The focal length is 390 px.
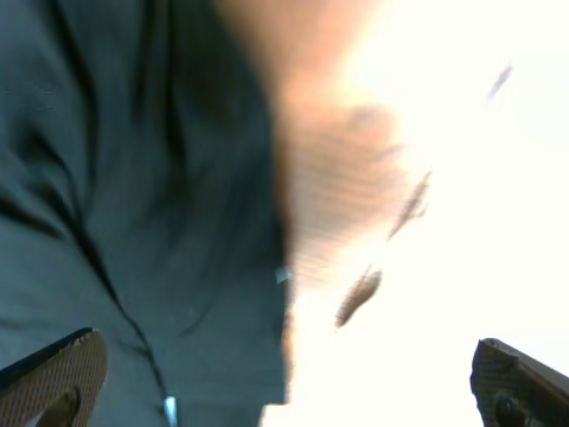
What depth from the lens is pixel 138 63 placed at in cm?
17.4

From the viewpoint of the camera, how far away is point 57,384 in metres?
0.078

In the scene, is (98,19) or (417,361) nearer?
(98,19)

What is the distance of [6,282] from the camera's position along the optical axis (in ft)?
0.731

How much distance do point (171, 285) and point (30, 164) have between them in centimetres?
9.3

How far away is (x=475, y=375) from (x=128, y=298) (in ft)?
0.590

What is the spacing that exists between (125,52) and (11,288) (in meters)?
0.154

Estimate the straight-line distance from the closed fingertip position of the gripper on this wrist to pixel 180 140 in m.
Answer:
0.125

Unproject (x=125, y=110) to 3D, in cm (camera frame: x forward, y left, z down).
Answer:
(17.7, 7.3, -4.7)

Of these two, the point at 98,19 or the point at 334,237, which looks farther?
the point at 334,237

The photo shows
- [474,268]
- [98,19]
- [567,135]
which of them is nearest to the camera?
[98,19]

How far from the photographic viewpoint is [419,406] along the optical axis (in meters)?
0.256

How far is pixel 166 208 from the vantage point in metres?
0.196

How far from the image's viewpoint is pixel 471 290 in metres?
0.222

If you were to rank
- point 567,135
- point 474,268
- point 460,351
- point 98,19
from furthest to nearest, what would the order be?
1. point 460,351
2. point 474,268
3. point 567,135
4. point 98,19

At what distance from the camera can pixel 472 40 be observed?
0.585 ft

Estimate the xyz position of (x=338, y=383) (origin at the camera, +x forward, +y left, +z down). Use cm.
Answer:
(25.8, -3.6, 11.5)

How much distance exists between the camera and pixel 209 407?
26.0cm

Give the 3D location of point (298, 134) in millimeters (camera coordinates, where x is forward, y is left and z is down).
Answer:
(203, -7, -41)

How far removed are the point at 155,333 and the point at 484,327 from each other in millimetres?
197

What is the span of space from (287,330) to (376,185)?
0.109 metres

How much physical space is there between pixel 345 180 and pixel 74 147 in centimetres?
13.6

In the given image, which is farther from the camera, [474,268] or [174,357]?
[174,357]

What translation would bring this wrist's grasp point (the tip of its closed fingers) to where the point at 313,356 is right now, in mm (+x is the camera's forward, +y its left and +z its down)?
(157, -18, 60)

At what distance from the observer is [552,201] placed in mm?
199

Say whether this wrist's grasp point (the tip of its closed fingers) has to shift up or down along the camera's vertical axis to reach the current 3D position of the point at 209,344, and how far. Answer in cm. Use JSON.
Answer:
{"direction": "down", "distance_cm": 4.6}

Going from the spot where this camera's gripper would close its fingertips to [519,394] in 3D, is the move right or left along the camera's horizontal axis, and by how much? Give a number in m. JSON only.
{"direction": "right", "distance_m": 0.046}
